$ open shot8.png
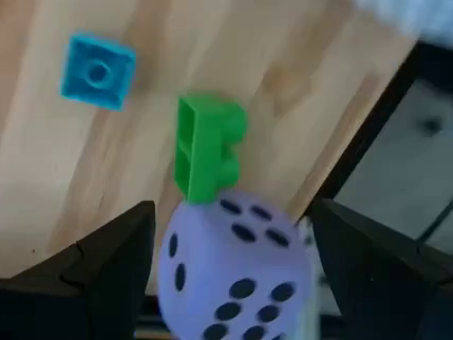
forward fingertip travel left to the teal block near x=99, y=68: 0.081 meters.
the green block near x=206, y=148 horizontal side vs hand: Left.
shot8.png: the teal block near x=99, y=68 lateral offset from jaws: Left 0.065 meters.
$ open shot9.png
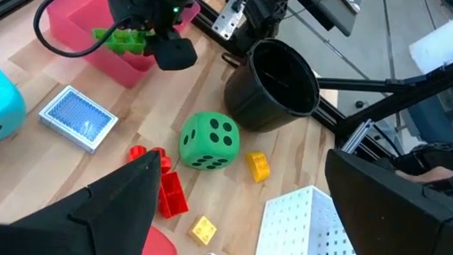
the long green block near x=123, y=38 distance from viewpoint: 0.474 meters.
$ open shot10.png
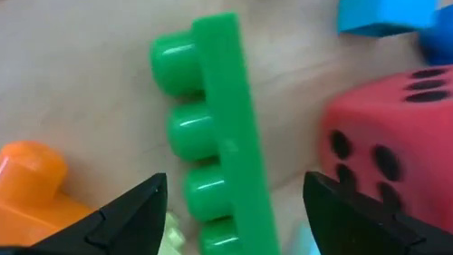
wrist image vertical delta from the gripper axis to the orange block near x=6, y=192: Down 0.005 meters.
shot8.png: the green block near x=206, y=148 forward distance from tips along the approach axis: 0.091 meters.
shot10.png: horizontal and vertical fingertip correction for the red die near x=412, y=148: Right 0.065 meters and up 0.013 meters.
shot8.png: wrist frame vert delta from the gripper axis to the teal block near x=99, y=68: Up 0.036 meters.
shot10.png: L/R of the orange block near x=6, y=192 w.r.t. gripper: Left.
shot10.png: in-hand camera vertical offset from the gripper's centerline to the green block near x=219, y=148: Up 0.006 meters.
